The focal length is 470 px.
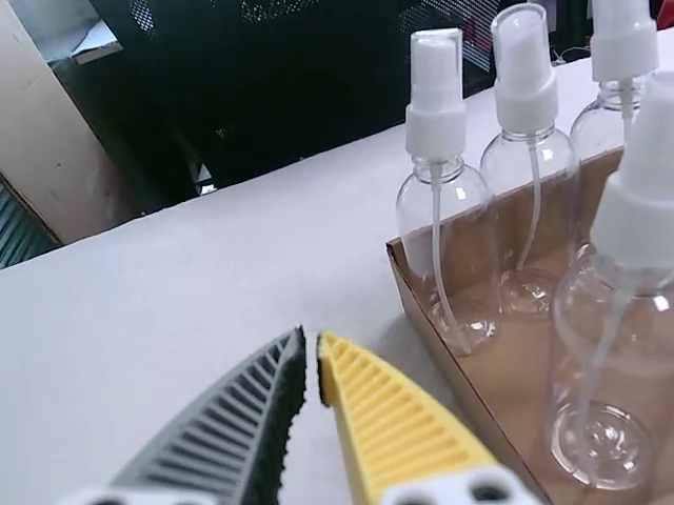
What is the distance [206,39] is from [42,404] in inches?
16.10

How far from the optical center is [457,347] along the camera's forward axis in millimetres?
248

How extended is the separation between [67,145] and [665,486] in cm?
134.0

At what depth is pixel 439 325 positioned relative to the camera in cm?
25.9

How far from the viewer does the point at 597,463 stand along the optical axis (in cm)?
18.6

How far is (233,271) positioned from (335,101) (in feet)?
1.066

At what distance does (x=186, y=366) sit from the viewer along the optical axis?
29.1cm

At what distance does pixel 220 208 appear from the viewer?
1.421 feet

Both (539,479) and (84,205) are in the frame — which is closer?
(539,479)

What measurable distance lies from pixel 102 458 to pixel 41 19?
1592 millimetres

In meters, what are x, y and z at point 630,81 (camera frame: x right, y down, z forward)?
(0.118, -0.069, 0.191)

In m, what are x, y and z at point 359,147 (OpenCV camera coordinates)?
(0.021, -0.101, 0.456)

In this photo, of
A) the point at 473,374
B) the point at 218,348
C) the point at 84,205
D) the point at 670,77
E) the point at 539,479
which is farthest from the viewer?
the point at 84,205

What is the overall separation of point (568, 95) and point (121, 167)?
1.340 meters

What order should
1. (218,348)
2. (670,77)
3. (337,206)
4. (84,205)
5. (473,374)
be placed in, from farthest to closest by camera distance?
(84,205) → (337,206) → (218,348) → (473,374) → (670,77)

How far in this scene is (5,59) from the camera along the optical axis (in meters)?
1.051

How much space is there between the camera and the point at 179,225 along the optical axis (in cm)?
42.8

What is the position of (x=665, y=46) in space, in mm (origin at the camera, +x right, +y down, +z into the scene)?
(313, -197, 451)

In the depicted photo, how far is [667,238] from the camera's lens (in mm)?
117

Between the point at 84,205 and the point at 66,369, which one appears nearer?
the point at 66,369

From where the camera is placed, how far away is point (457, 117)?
0.177m

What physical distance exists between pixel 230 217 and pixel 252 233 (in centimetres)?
4.0

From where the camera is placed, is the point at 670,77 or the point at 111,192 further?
the point at 111,192
